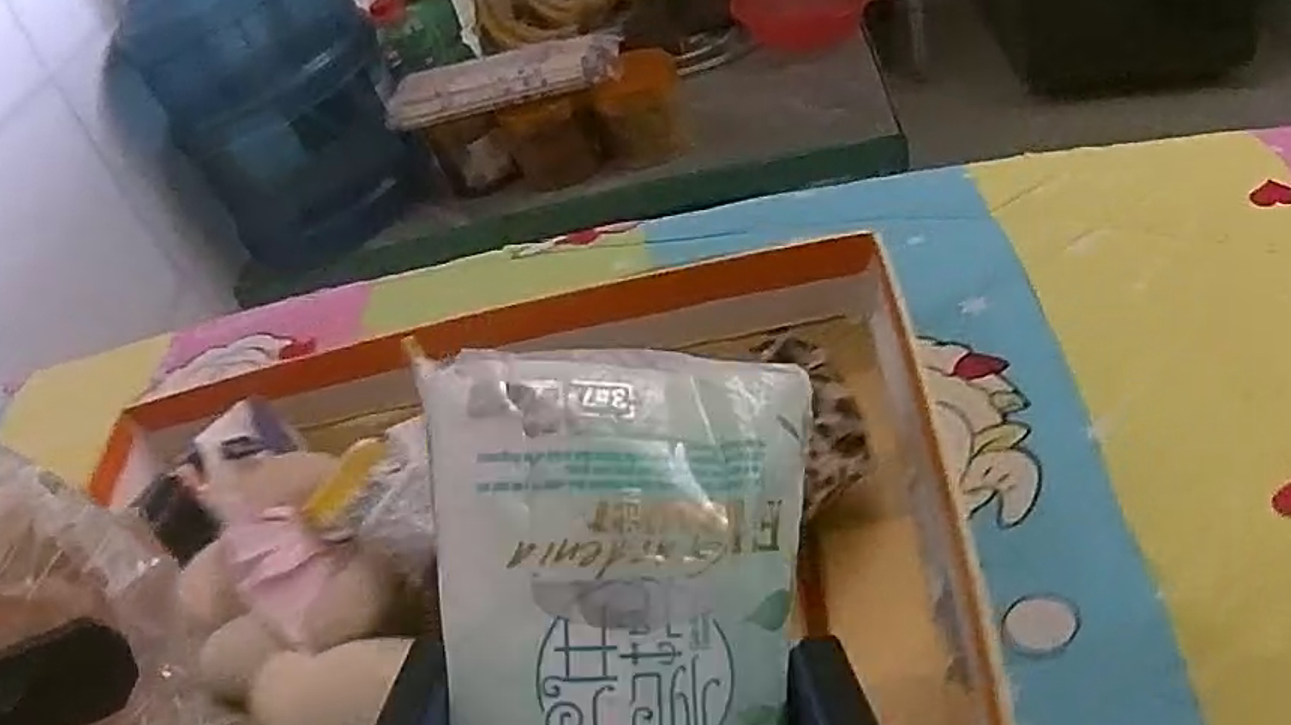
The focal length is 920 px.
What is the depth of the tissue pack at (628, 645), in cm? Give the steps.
Real span ≈ 4.4 cm
Edge pixels: (443, 648), (792, 644)
Apparent span = √((792 − 443)² + (648 − 644)²) = 349 px
Depth = focal length × real span / apparent span = 920 × 4.4 / 349 = 11.6 cm
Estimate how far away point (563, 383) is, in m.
0.119
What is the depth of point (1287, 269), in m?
0.255
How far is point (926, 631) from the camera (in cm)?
20.8
